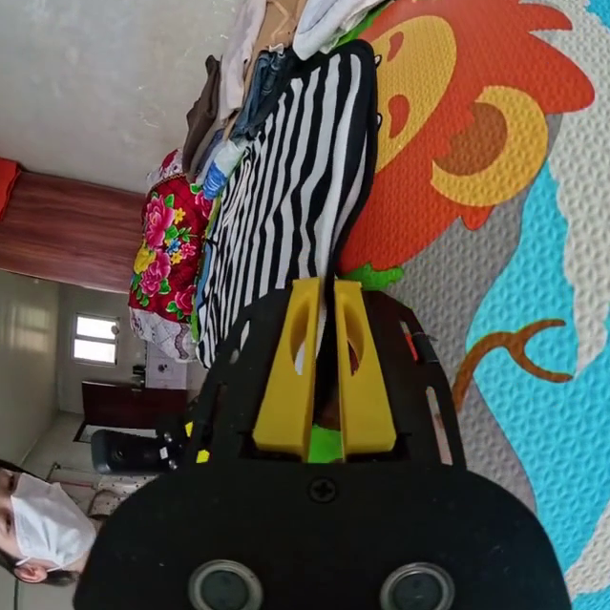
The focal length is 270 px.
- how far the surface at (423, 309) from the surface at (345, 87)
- roughly 314mm
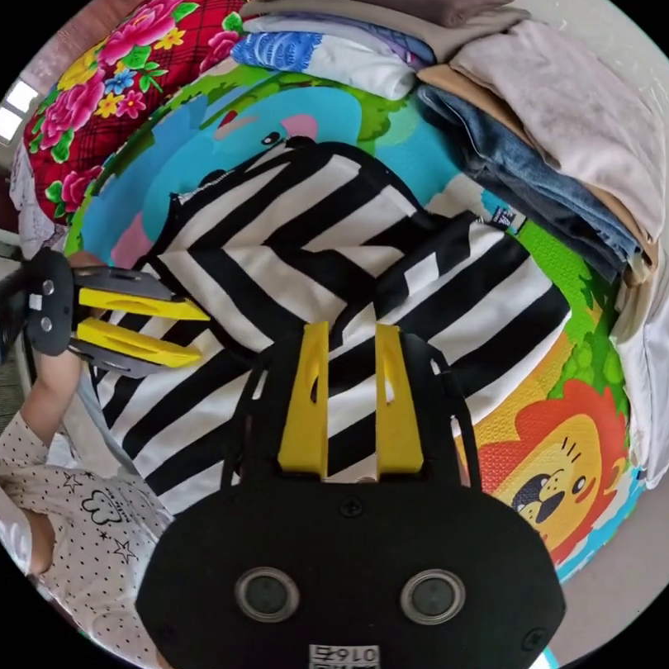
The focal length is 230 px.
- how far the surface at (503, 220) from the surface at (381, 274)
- roughly 187mm
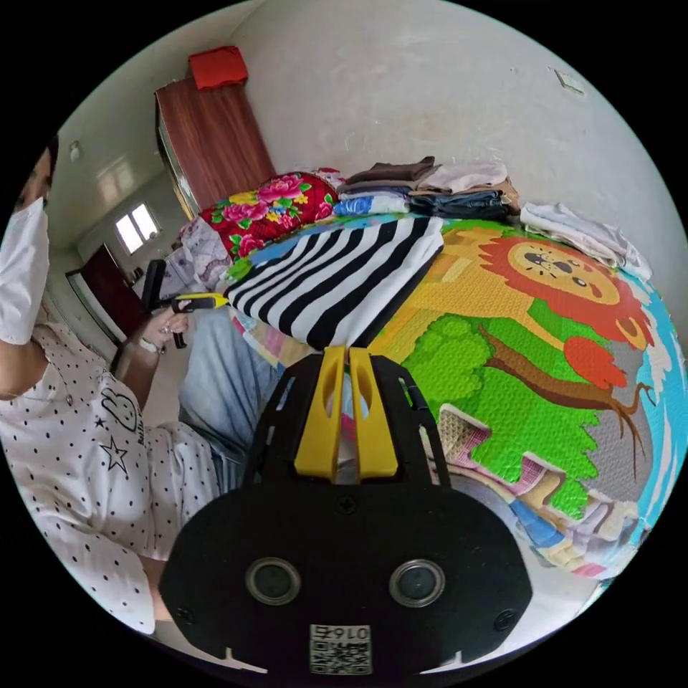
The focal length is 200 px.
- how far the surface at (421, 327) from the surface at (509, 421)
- roughly 156mm
